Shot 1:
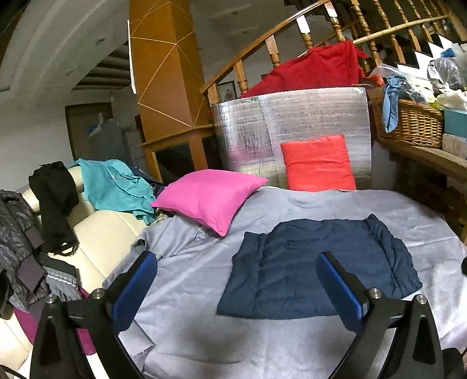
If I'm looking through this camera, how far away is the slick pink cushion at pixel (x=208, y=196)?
Looks like 75.5 cm.
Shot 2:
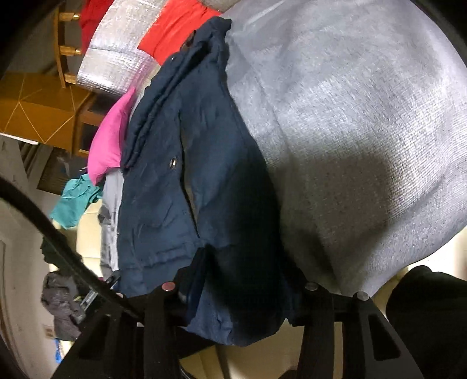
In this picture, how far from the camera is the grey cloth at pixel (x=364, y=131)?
Close to 6.2 cm.
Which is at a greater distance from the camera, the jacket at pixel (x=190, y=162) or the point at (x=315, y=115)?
The jacket at pixel (x=190, y=162), I'd say.
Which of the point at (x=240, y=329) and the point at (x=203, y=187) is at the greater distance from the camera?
The point at (x=203, y=187), I'd say.
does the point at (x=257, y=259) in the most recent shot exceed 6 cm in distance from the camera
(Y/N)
Y
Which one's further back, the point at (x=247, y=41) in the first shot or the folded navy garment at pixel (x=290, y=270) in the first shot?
That would be the point at (x=247, y=41) in the first shot.
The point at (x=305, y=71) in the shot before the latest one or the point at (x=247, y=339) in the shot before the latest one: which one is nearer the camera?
That's the point at (x=247, y=339) in the shot before the latest one.
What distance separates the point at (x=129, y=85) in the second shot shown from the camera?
That's 80.4 cm.
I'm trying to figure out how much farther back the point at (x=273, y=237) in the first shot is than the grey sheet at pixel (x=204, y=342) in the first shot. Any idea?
About 21.5 cm further away.
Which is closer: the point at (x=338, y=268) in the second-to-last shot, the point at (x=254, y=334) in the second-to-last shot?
The nearer one is the point at (x=338, y=268) in the second-to-last shot.
